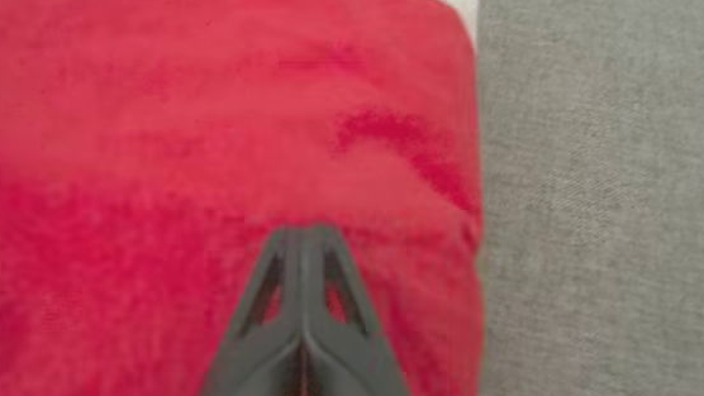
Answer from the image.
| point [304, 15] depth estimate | 5.9 in |
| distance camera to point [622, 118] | 6.7 in |
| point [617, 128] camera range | 6.7 in |
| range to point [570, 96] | 6.9 in |
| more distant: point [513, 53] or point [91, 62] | Point [513, 53] |
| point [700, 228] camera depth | 6.0 in |
